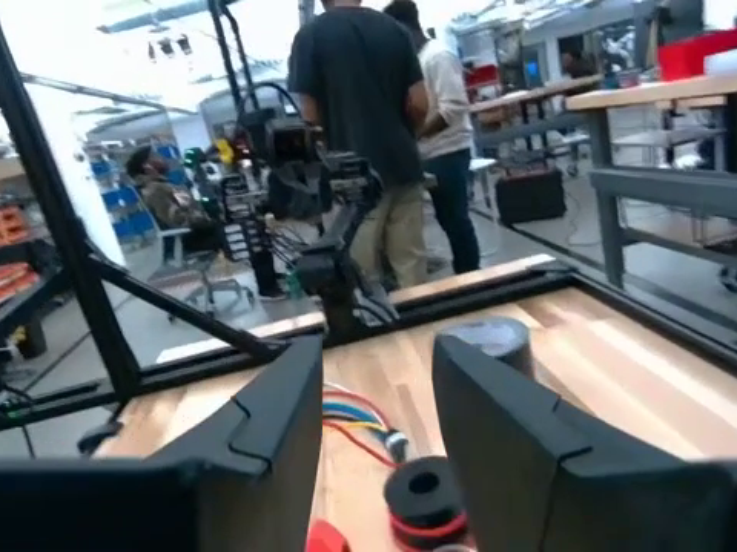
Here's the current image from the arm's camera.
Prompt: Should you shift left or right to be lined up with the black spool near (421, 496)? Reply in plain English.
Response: From what I can see, right.

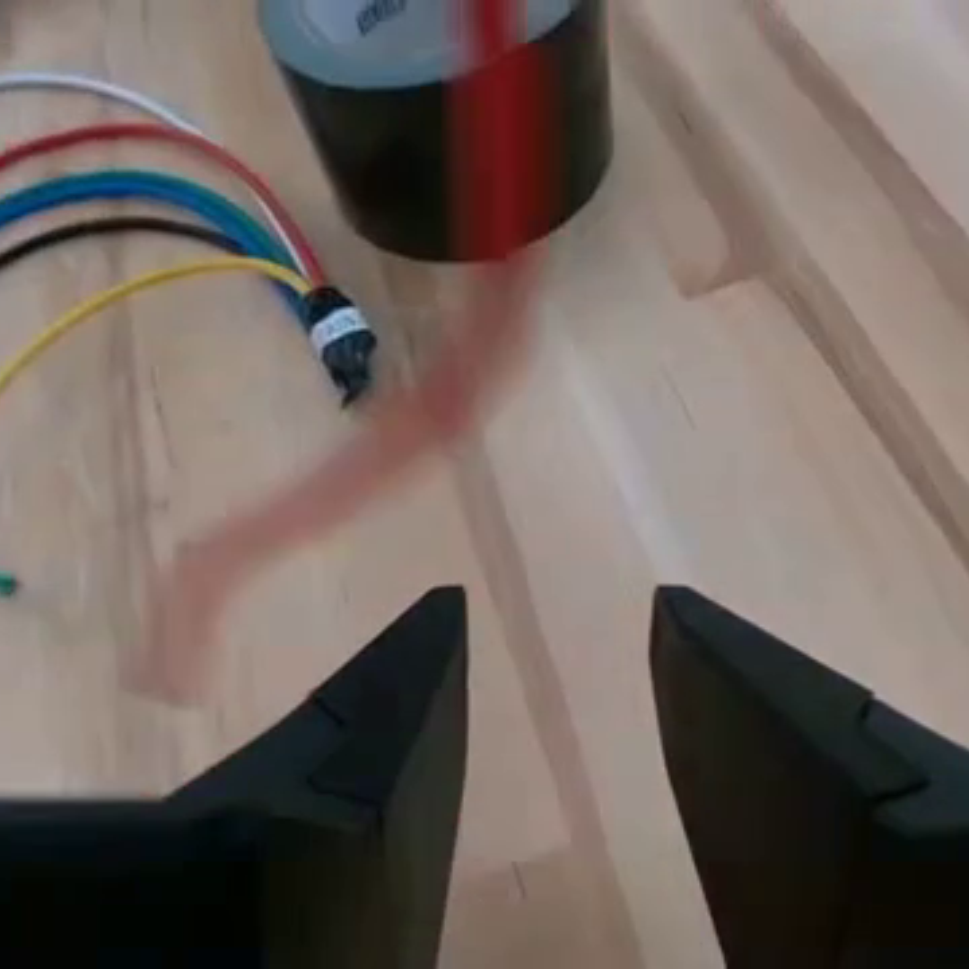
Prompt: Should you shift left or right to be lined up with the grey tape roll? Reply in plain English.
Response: From what I can see, left.

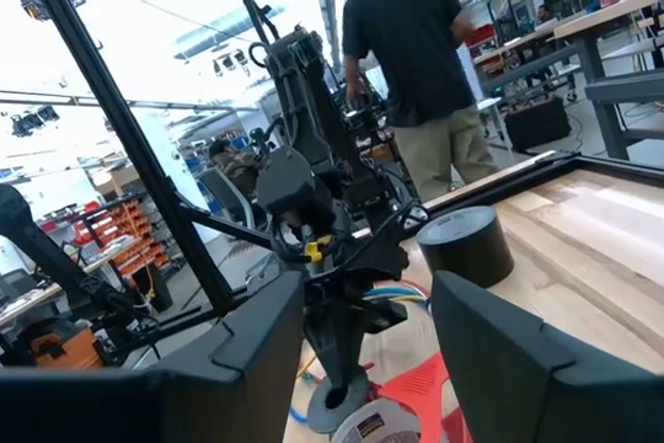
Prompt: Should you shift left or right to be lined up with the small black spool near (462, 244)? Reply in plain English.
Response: From what I can see, right.

